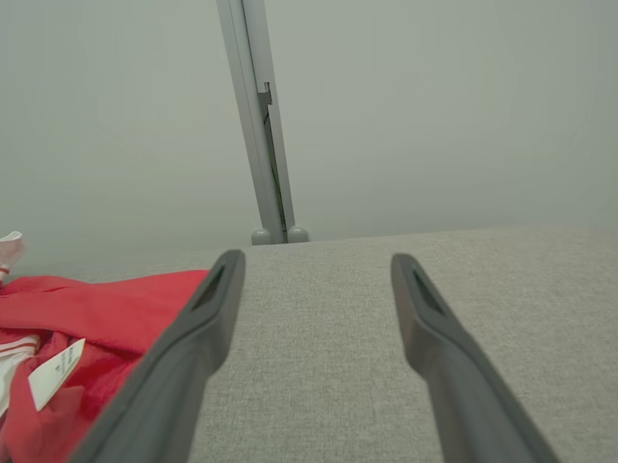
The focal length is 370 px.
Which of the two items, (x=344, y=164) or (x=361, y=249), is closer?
(x=361, y=249)

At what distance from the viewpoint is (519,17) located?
0.52 metres

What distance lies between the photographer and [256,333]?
270 millimetres

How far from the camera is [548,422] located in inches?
7.25

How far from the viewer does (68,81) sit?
0.61 m

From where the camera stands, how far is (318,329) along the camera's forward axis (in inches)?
10.48

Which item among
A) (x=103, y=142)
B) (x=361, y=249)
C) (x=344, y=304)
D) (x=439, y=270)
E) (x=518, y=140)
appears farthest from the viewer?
(x=103, y=142)

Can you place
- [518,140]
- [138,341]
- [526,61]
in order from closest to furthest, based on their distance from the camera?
[138,341] → [526,61] → [518,140]

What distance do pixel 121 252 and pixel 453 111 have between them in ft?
2.22

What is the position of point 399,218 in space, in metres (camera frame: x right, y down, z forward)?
(0.167, -0.025, 0.676)

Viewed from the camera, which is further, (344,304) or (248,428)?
(344,304)

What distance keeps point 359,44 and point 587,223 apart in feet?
1.68

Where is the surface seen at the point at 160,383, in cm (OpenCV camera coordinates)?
(-2.7, 2.7, 6.6)

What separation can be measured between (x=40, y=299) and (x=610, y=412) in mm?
397

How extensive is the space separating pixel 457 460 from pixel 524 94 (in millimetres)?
640

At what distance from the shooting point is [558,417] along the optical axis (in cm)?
18.6

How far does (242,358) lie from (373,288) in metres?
0.12

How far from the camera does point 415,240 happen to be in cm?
39.0

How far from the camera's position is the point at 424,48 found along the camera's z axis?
54.7 centimetres

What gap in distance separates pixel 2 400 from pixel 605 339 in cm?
38.6

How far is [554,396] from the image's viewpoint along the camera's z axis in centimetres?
19.7

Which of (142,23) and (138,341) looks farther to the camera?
(142,23)

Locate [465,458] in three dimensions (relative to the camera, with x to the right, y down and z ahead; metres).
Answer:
(0.026, 0.038, 0.059)
